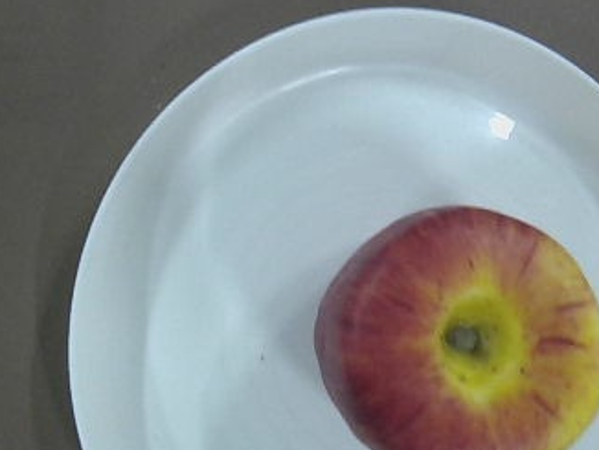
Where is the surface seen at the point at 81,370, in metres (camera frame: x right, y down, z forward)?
(-0.059, 0.039, 0.229)

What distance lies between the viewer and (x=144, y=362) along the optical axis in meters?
0.238

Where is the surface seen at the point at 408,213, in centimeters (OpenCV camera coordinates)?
(3.2, -0.3, 25.2)

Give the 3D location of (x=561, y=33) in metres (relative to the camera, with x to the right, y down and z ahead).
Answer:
(0.081, -0.059, 0.270)

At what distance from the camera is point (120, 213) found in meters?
0.231

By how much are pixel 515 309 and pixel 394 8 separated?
107 millimetres

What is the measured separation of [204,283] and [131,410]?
4.1 centimetres

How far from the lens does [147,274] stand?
241 millimetres

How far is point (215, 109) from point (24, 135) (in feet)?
0.182

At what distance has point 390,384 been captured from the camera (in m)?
0.201

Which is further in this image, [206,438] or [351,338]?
[206,438]

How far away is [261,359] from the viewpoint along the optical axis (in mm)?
246

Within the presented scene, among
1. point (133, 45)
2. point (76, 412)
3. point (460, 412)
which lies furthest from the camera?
point (133, 45)

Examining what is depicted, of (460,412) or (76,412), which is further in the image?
(76,412)

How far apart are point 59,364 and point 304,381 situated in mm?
70

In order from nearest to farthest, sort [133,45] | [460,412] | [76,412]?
1. [460,412]
2. [76,412]
3. [133,45]

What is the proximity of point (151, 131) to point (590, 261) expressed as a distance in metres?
0.137

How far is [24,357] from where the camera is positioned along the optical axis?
24.0 cm

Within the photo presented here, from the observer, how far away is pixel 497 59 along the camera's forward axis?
252mm

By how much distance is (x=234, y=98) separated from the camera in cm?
24.2

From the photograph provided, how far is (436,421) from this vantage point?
0.199m

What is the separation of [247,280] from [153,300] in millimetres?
28
